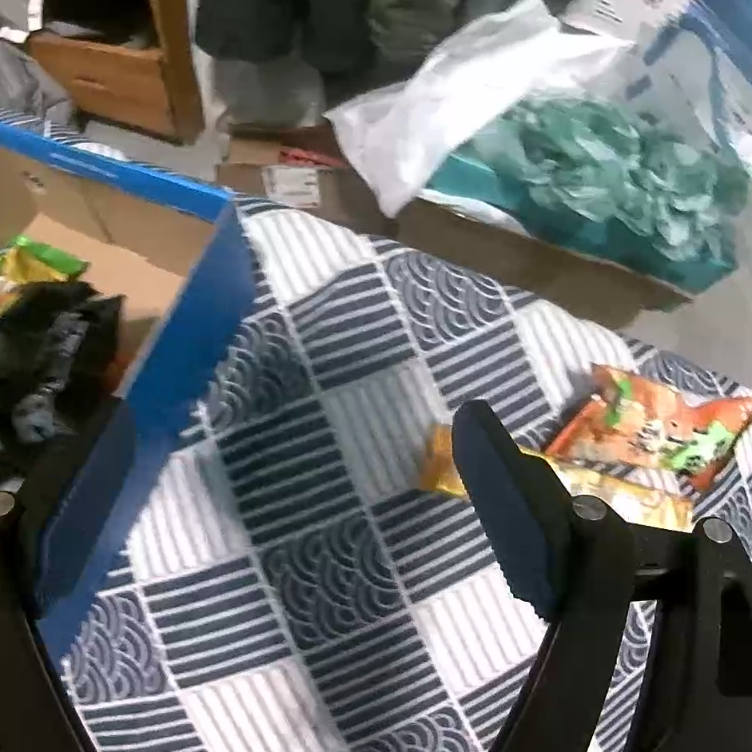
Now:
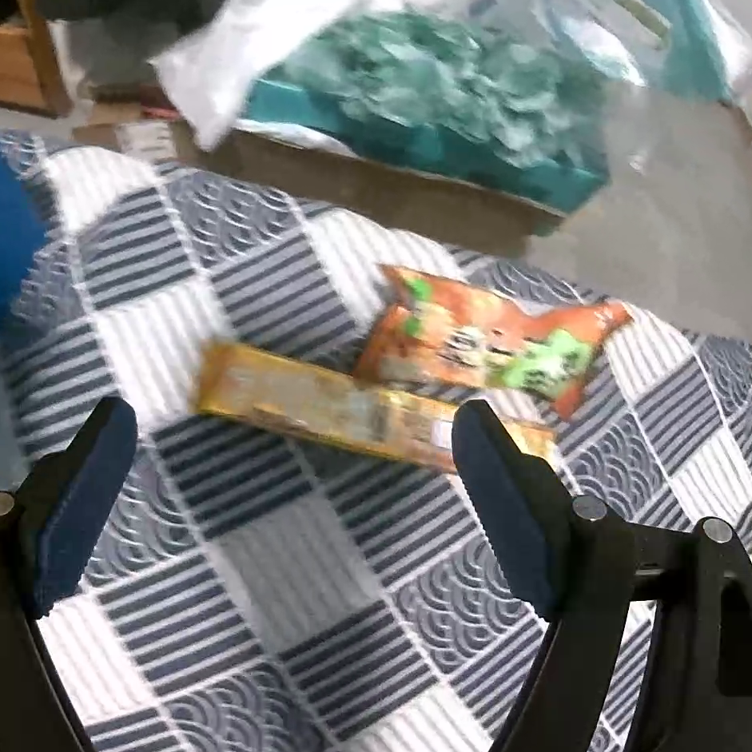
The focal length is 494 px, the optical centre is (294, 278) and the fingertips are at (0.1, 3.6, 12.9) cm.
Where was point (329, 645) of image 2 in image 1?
[500, 689]
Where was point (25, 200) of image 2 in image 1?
[246, 268]
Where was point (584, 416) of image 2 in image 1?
[712, 489]
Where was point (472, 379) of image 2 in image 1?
[648, 461]
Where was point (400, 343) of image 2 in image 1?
[596, 430]
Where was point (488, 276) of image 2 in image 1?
[654, 366]
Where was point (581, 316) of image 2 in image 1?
[729, 408]
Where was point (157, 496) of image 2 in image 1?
[372, 564]
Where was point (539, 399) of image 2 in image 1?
[681, 475]
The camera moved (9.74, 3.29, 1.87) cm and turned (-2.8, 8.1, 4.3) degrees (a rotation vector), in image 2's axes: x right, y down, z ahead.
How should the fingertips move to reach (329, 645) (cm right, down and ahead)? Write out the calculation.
In image 1: (500, 689)
Lens distortion: too large to triangulate
Depth by eye ~ 21.9 cm
Right of the camera ~ 2.0 cm
Down from the camera ~ 20.4 cm
From the fingertips = (right, down, depth) - fingertips = (2.0, 20.4, 21.9) - (0.1, 3.6, 12.9) = (1.9, 16.8, 9.0) cm
Between the fingers? no
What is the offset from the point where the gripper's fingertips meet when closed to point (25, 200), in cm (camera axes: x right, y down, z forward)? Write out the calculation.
In image 1: (246, 268)
Lens distortion: too large to triangulate
Depth by eye ~ 27.3 cm
Right of the camera ~ -16.8 cm
Down from the camera ~ -4.9 cm
From the fingertips = (right, down, depth) - fingertips = (-16.8, -4.9, 27.3) - (0.1, 3.6, 12.9) = (-16.9, -8.5, 14.4) cm
Between the fingers? no
